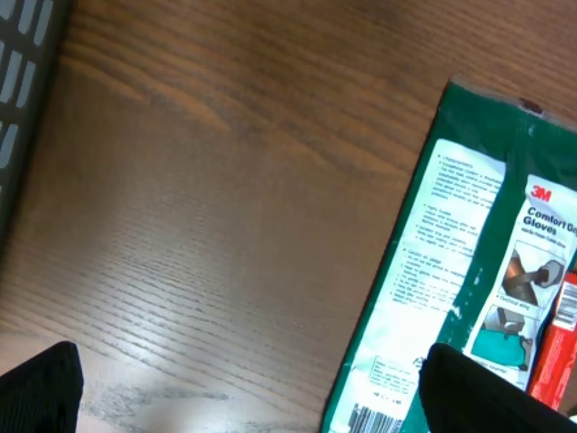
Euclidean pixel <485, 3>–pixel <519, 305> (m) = 0.212
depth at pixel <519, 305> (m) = 0.309
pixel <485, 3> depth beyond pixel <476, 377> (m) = 0.227
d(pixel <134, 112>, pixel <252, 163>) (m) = 0.087
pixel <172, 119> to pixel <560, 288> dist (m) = 0.301
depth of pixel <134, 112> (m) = 0.279
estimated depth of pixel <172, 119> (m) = 0.283
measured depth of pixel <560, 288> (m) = 0.321
